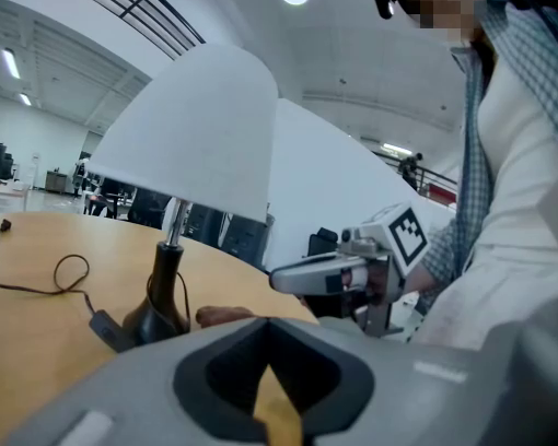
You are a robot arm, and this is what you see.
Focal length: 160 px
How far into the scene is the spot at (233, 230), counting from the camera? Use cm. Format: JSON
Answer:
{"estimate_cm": 214.9}
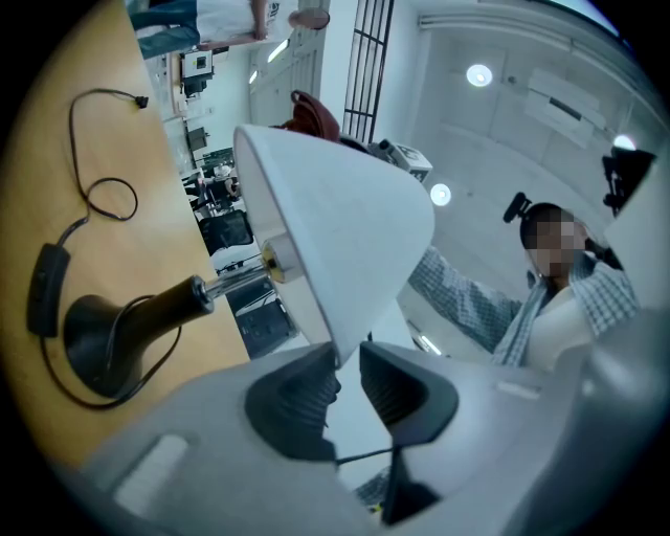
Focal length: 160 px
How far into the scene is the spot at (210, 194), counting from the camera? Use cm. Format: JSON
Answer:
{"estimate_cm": 131.9}
